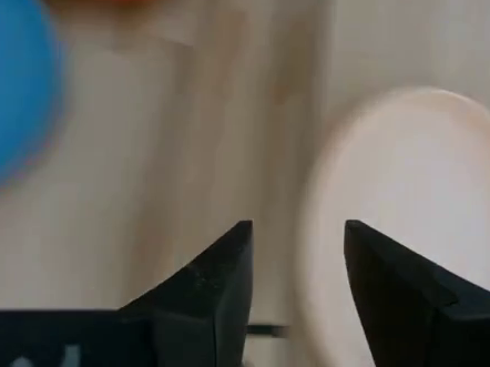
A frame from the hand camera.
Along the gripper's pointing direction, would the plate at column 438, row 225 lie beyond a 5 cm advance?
yes
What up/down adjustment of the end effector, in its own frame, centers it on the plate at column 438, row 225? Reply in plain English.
You'd move 5.2 cm down.
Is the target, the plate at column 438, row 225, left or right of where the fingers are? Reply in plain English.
The plate at column 438, row 225 lies to the gripper's right.
